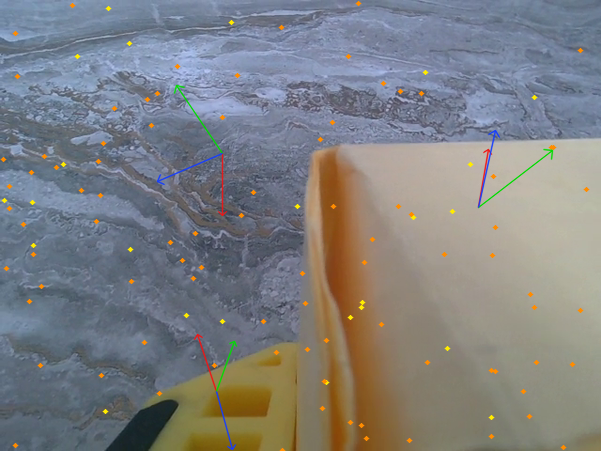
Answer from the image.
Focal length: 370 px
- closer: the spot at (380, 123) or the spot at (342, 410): the spot at (342, 410)
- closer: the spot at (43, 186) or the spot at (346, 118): the spot at (43, 186)
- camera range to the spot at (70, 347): 5 in
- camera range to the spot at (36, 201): 6 in
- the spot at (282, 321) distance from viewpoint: 5 in
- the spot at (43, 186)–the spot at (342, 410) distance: 6 in
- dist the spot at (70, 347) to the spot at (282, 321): 3 in
